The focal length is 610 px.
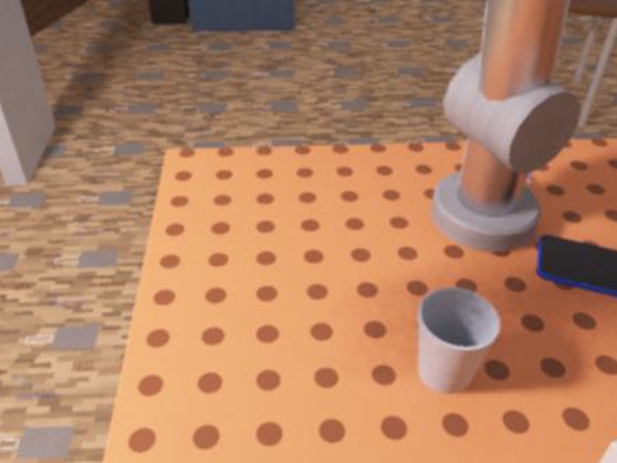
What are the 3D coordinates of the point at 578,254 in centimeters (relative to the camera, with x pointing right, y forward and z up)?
(32.2, 73.4, -2.7)

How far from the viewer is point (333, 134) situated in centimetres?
227.4

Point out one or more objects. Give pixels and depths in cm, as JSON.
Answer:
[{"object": "cup", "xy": [454, 327], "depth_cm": 61.1}, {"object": "phone", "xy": [612, 272], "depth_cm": 71.2}]

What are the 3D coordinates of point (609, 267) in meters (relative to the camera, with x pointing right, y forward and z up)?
(0.350, 0.719, -0.041)

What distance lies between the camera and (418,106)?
2439 mm

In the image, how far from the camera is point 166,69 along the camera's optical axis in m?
2.653

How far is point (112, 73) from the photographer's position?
8.583ft

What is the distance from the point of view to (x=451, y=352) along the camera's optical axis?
54.1 cm

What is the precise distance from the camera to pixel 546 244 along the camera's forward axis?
29.36 inches

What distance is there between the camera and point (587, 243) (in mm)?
749

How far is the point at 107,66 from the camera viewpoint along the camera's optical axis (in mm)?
2665

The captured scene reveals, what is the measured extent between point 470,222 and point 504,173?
0.073 m
